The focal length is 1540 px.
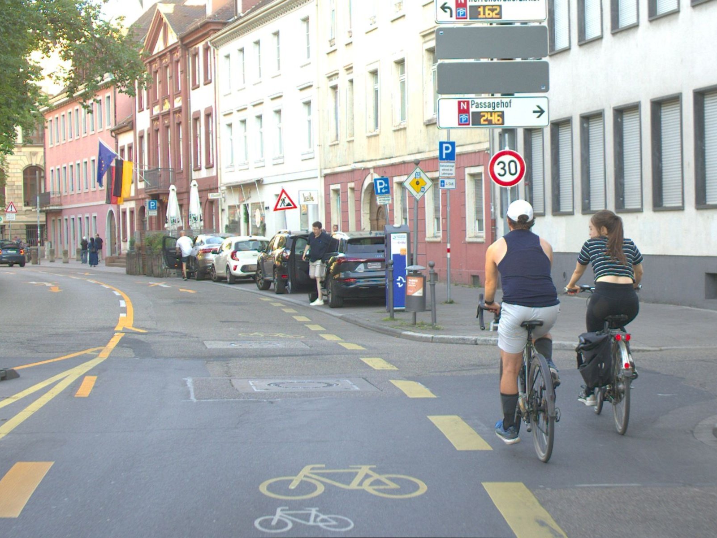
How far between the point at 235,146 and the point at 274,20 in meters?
8.71

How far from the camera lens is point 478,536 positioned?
311 inches

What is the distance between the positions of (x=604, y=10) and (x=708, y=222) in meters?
6.67

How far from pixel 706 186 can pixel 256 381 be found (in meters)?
13.2

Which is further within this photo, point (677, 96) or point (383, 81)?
point (383, 81)

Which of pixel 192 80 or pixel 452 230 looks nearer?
pixel 452 230

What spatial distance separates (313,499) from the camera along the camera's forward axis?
29.4 feet

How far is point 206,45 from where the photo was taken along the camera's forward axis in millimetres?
73635

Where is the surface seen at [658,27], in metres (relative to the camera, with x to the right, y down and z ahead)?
(5.54, -4.45, 28.37)

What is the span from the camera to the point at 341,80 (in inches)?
2124

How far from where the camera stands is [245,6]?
69.5m

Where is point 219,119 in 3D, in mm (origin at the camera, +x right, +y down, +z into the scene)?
(-6451, -6915, 71543)

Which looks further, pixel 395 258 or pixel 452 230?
pixel 452 230

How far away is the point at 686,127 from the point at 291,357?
1157 cm

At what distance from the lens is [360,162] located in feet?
170

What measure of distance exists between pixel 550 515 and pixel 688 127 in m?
20.0

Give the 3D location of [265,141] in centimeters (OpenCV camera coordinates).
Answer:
(-390, -527, 6408)

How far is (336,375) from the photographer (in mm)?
16207

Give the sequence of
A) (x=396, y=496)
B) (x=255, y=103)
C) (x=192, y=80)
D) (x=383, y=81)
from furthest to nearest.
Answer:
(x=192, y=80), (x=255, y=103), (x=383, y=81), (x=396, y=496)

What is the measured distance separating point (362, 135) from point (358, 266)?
19.6m

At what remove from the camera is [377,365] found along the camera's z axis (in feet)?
57.3

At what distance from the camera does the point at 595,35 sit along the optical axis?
1241 inches

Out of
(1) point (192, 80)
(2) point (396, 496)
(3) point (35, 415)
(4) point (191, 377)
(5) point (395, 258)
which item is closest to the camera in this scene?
(2) point (396, 496)
